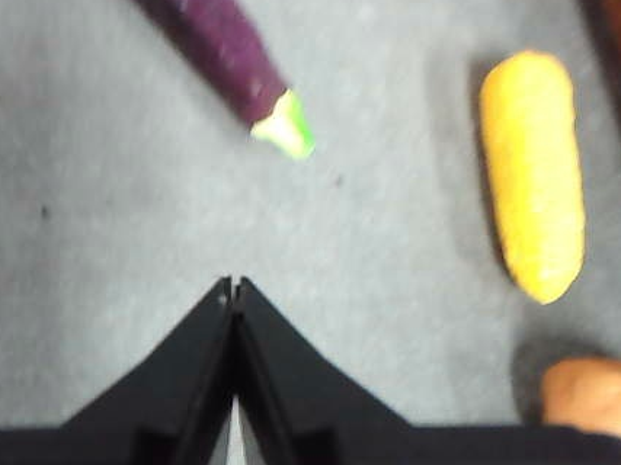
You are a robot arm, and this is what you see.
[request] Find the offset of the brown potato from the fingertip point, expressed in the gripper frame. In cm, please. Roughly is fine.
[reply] 16 right, 13 down, 13 forward
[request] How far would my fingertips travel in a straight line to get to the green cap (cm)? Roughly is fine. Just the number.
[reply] 18
